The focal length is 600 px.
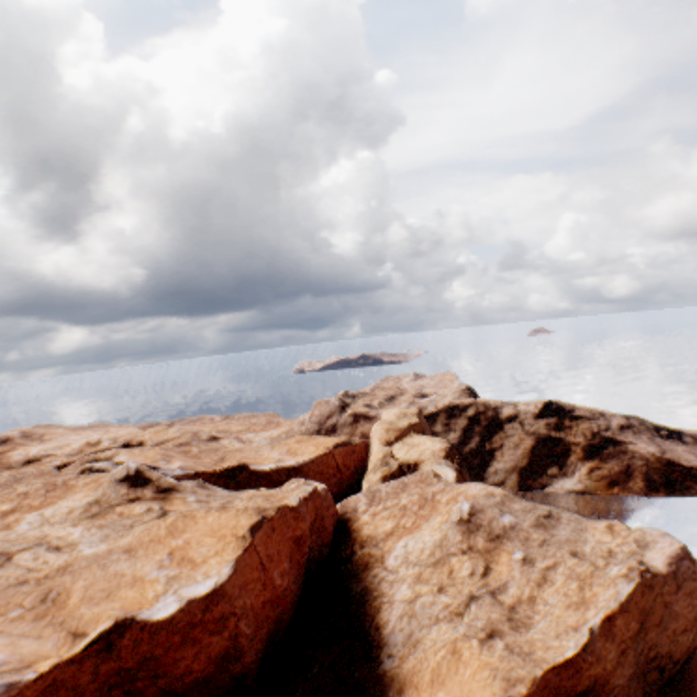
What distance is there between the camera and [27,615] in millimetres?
30361

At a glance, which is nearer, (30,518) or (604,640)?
(604,640)

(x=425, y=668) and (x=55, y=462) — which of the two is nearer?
(x=425, y=668)

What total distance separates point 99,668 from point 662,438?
67606 mm

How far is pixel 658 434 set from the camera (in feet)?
243

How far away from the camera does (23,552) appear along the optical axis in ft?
118

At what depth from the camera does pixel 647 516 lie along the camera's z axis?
60.1 m

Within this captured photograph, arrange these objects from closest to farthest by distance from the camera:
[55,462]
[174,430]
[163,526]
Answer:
[163,526], [55,462], [174,430]

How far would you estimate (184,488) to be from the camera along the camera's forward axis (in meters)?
50.7

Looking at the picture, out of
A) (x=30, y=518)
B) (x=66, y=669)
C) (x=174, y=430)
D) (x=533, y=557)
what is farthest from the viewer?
(x=174, y=430)

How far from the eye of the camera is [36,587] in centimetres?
3265

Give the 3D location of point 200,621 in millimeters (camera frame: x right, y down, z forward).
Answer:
(-6762, 12435, 29597)

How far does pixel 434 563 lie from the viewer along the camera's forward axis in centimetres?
4304

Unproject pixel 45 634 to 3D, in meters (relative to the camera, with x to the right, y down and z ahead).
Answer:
(-13.21, 12.35, 28.33)

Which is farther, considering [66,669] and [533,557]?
[533,557]

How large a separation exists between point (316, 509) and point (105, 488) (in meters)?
17.0

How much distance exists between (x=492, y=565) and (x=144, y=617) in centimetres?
2201

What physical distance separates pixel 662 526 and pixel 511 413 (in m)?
21.6

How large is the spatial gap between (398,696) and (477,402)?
48337 mm

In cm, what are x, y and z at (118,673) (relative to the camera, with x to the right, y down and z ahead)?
(-981, 1378, 2788)

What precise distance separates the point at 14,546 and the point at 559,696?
30443 millimetres

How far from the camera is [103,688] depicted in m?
27.6

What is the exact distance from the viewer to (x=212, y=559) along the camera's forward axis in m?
32.5
